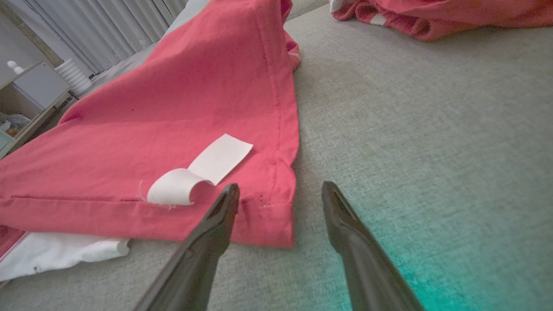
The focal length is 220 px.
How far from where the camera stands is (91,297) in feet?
0.35

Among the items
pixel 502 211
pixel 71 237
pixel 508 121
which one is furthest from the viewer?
pixel 71 237

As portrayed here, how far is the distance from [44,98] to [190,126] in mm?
2969

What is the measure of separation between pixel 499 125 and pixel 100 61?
14.178 feet

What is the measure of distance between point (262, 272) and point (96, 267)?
0.10m

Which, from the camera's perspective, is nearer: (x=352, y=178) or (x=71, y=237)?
(x=352, y=178)

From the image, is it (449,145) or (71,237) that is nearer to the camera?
(449,145)

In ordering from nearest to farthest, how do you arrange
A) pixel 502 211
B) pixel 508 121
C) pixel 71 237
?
1. pixel 502 211
2. pixel 508 121
3. pixel 71 237

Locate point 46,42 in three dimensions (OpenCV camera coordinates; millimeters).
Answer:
(-2763, -1368, 2531)

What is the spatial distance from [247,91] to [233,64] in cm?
1.9

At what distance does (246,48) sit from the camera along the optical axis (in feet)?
0.48

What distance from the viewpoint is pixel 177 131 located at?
0.17 metres

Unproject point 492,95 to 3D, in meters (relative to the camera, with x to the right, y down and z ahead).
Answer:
(0.114, -0.032, 0.111)

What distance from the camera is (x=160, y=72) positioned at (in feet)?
0.52

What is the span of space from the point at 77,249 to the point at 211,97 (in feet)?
0.42

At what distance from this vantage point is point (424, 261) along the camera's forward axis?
7.6 centimetres

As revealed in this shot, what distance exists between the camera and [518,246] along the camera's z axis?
0.228 ft

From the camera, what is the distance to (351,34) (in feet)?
0.66

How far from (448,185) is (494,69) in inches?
3.46

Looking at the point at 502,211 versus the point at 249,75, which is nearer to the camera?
the point at 502,211

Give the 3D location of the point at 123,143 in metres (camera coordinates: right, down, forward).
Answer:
(-0.118, -0.009, 0.167)

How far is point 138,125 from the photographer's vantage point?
0.591 feet

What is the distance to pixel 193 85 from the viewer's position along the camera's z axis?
161 mm
